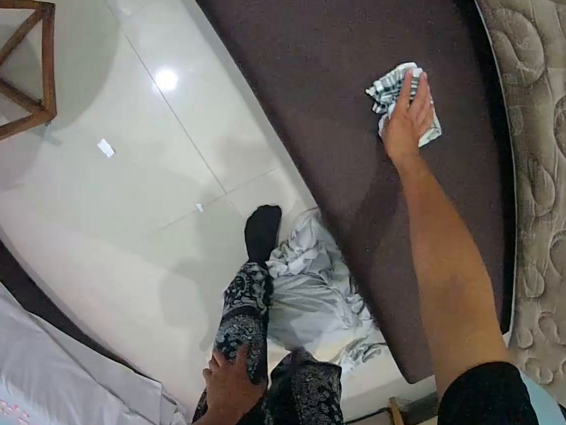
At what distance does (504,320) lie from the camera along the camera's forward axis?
2.808 ft

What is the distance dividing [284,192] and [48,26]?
91.8 cm

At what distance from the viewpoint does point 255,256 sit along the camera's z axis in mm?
983

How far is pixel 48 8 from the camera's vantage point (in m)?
0.549

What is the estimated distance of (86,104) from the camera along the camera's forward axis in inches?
28.74

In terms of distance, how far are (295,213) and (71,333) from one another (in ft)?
3.790

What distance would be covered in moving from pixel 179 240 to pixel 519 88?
1.013m

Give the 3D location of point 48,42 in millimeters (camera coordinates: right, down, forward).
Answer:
(-694, -510, 603)

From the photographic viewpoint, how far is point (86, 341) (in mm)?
1139

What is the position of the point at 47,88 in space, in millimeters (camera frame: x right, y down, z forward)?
(-710, -377, 666)

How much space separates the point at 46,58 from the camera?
62.5 centimetres

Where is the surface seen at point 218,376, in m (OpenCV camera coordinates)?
(-0.115, 0.300, 0.493)

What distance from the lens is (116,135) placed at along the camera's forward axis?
78.3 centimetres

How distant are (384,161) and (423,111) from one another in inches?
4.90

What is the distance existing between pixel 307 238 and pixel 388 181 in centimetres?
36.5

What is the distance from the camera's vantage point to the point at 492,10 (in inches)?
13.40

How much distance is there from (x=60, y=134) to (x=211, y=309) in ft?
2.781

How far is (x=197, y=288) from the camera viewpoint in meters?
1.066
